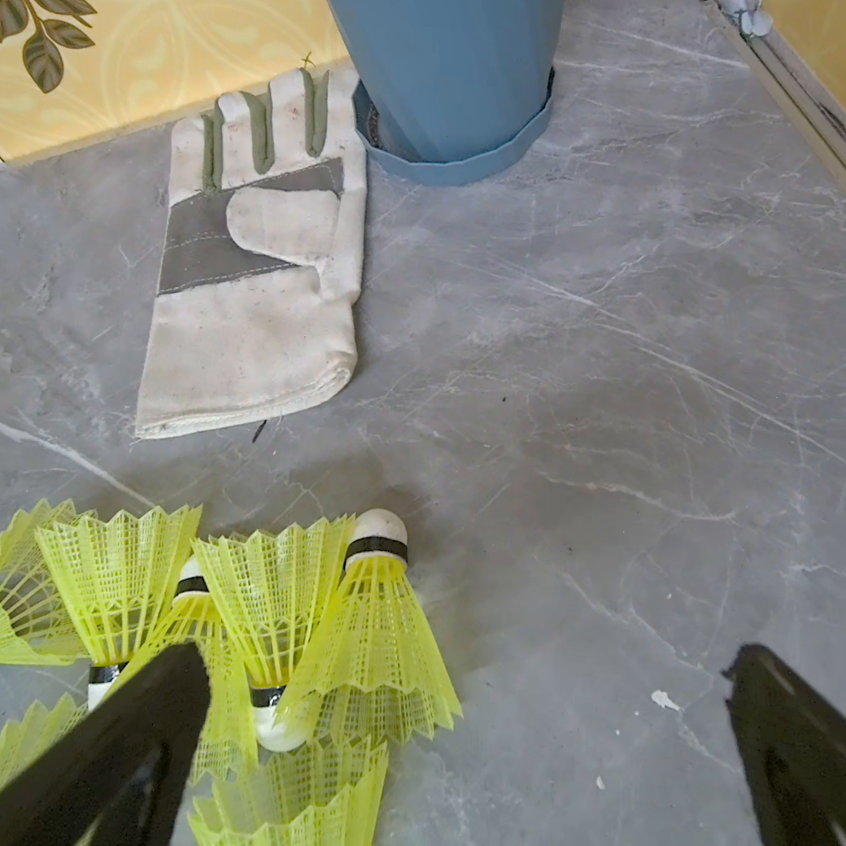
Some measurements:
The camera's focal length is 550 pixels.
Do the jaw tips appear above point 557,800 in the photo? yes
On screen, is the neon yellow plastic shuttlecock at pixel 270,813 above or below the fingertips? below
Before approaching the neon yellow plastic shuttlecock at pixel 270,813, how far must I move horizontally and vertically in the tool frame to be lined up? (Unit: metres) left by 0.068 m / down by 0.141 m
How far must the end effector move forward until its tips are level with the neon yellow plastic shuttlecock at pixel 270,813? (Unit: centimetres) roughly 4.9 cm
